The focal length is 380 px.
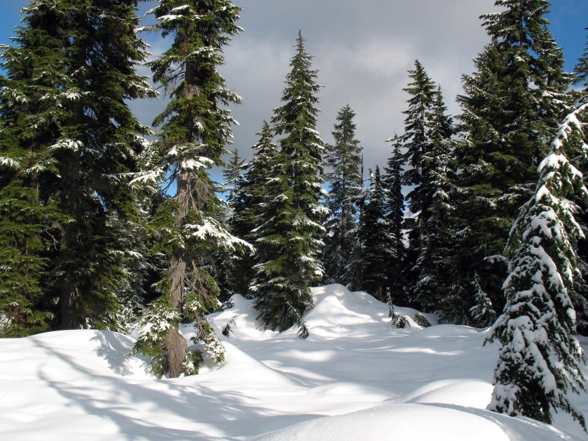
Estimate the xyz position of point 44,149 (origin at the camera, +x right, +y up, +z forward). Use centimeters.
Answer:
(-904, 257, 1374)

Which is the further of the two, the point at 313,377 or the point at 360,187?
the point at 360,187

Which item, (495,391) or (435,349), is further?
(435,349)

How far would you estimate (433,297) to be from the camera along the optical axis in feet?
77.8

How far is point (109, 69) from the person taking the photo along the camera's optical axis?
1493 centimetres

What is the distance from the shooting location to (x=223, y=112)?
1243 centimetres

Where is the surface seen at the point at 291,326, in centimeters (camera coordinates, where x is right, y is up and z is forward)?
(-13, -581, 2100)

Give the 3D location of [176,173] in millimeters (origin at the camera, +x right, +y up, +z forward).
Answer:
(-3396, 1368, 11041)

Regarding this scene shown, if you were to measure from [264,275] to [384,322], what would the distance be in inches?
294

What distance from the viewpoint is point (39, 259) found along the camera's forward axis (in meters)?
12.6

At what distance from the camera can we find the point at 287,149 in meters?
23.0

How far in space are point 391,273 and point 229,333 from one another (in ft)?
45.6

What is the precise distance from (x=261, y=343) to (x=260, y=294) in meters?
4.92

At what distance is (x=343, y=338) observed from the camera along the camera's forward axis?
61.5 feet

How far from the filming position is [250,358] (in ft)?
35.5

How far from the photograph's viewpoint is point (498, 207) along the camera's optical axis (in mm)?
18129

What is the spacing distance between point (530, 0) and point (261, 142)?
61.1 feet

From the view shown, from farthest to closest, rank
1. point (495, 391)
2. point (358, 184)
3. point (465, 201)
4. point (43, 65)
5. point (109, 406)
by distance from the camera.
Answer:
point (358, 184), point (465, 201), point (43, 65), point (109, 406), point (495, 391)

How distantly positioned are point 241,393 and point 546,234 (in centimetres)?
685

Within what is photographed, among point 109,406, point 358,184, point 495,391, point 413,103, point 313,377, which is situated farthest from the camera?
point 358,184

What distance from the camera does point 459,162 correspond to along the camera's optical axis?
22273 mm

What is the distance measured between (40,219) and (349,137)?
2650cm

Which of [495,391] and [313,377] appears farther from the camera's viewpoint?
[313,377]
